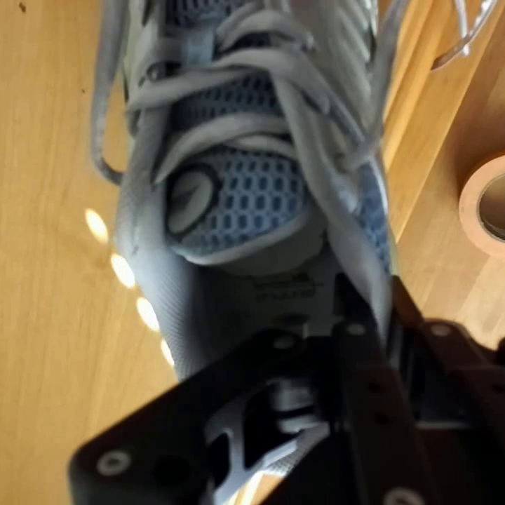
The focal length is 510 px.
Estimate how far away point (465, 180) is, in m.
0.58
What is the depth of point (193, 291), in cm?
14.6
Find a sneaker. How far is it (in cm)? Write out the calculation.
Location: (250, 218)
Edge pixels: (121, 189), (385, 189)
Span in pixels = 385 − 121 = 264 px
Physical span ≈ 7.4 cm
Distance = focal length × physical span / span in pixels = 510 × 7.4 / 264 = 14.3 cm
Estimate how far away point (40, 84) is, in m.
0.27
